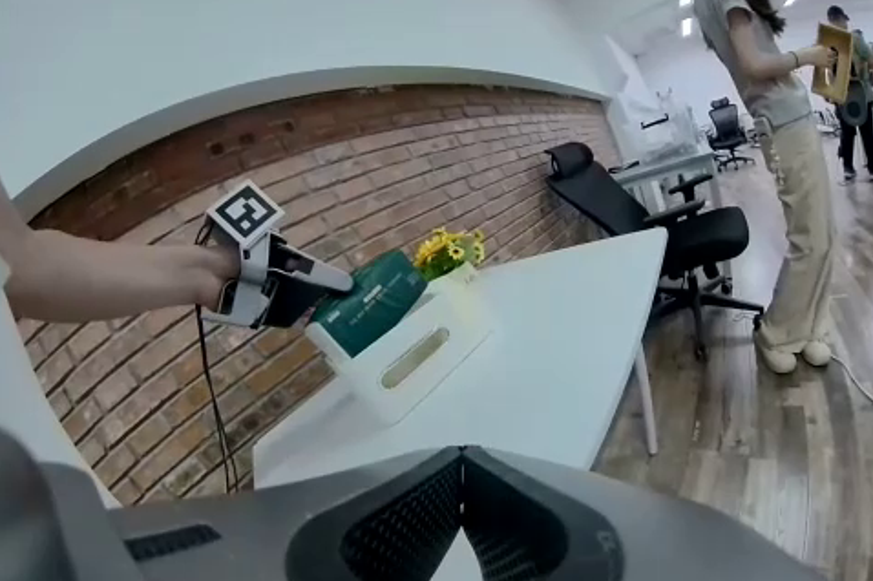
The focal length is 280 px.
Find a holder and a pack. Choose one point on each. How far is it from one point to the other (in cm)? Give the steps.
Holder: at (417, 355), depth: about 35.6 cm
Pack: at (366, 304), depth: about 33.2 cm
Difference across the image: about 9.0 cm
Depth difference = 35.6 - 33.2 = 2.4 cm
Straight-line distance = sqrt(difference across the image^2 + depth difference^2) = sqrt(9.0^2 + 2.4^2) = 9.3 cm
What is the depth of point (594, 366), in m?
0.264
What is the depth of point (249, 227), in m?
0.250
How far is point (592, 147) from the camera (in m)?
1.826
